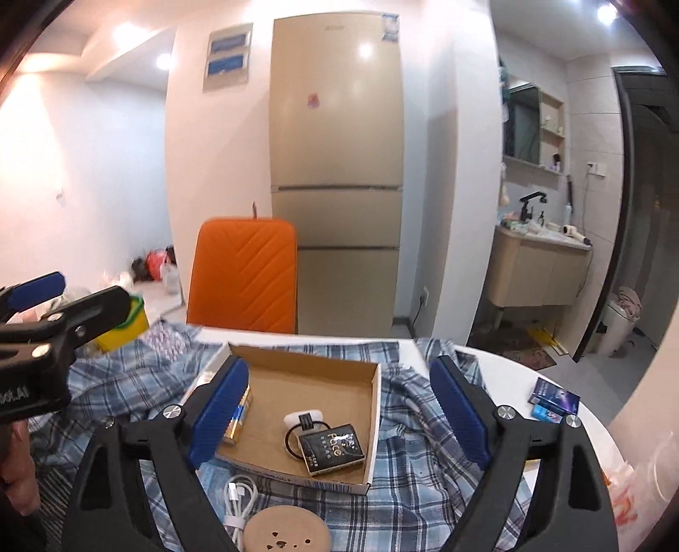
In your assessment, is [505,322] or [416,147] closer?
[416,147]

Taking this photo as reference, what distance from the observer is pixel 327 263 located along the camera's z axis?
1064mm

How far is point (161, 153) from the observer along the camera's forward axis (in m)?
2.409

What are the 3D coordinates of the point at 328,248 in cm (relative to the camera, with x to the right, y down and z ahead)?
(-4.2, -15.1, 103.8)

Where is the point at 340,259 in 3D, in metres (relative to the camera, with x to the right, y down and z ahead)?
(0.007, -0.110, 1.055)

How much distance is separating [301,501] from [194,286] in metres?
0.679

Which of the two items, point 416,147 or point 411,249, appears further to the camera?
point 411,249

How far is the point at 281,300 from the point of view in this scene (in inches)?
24.43

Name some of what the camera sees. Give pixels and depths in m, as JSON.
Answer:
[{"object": "counter", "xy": [509, 370], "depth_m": 0.373}]

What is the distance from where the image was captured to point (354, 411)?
1.040 feet

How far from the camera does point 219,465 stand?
21.5 cm

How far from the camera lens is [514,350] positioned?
1.454 meters

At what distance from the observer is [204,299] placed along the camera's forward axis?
70.2cm

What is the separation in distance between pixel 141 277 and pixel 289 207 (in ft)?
8.129

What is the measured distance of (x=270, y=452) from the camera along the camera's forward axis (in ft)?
0.835

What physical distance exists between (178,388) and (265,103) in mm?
1497

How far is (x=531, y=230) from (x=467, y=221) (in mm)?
461

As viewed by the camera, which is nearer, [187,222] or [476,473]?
[476,473]
